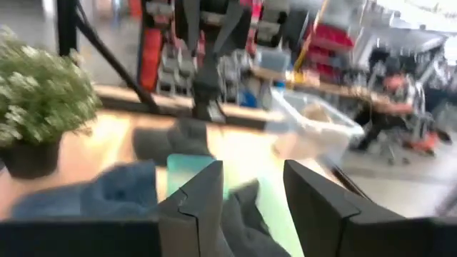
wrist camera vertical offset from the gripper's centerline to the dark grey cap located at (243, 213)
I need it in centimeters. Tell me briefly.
20.3 cm down in the tool frame.
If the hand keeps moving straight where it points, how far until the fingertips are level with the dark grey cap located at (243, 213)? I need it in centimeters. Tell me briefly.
21.0 cm along the approach axis.
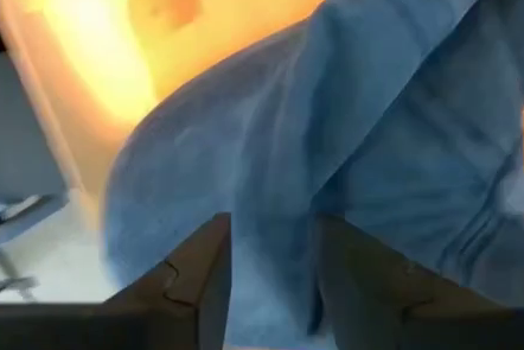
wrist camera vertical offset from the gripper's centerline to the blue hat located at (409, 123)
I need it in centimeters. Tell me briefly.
2.4 cm up in the tool frame.
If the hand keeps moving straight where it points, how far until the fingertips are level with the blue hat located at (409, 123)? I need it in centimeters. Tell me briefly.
2.5 cm along the approach axis.
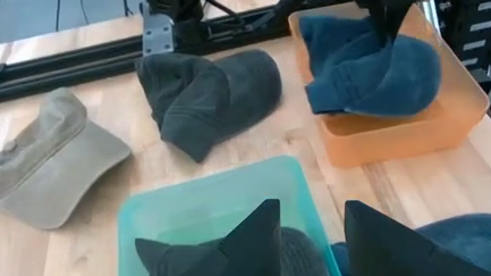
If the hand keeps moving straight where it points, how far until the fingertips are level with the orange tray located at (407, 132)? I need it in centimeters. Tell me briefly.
29.7 cm along the approach axis.
